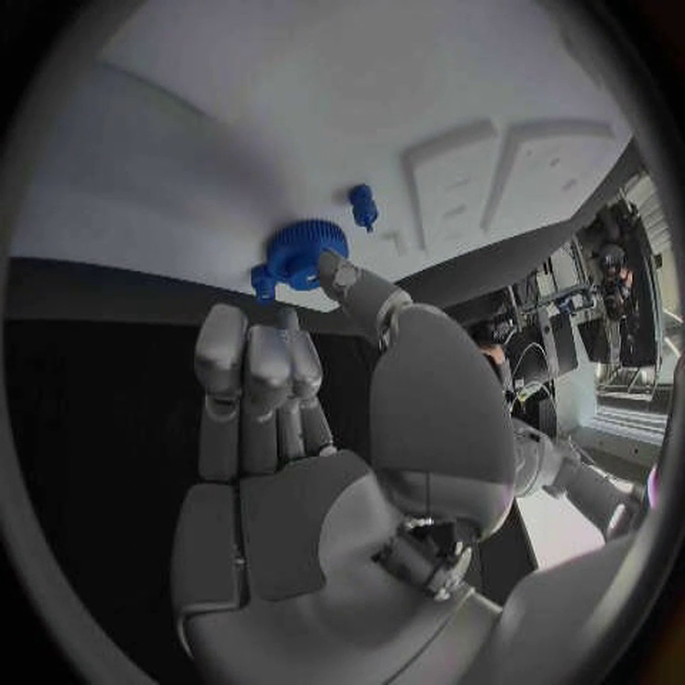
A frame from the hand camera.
Locate a small blue peg and estimate the distance from the camera (centimeters). Don't guess: give 'n/a' if it isn't shown.
=> (364,207), 9.1 centimeters
Estimate the distance that separates point (211,261) and point (236,216).
=> Approx. 4.2 centimeters.
